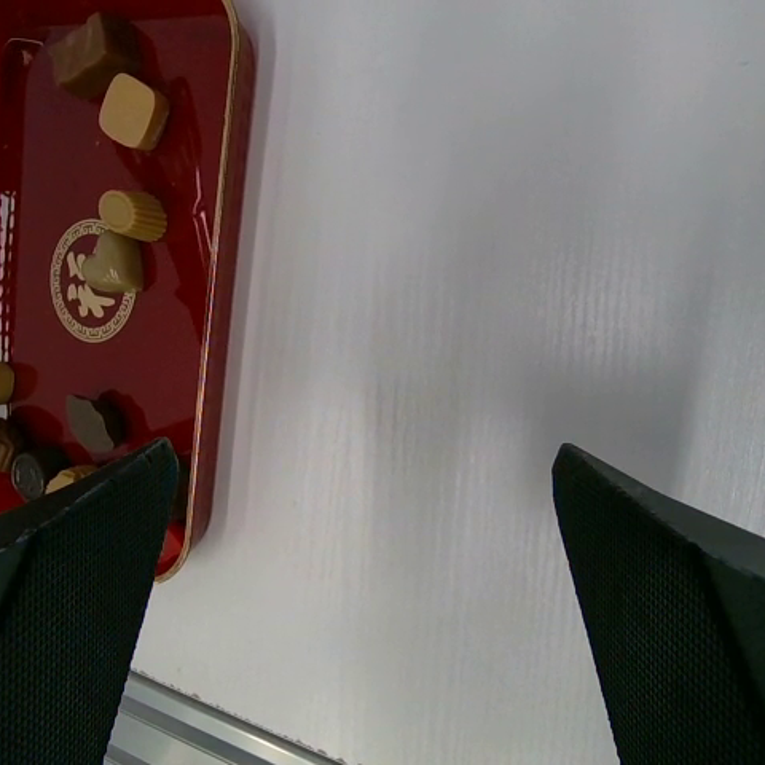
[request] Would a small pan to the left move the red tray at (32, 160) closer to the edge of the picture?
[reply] no
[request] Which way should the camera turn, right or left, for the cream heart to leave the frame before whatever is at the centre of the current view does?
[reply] right
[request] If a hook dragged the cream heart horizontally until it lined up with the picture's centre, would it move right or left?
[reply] right
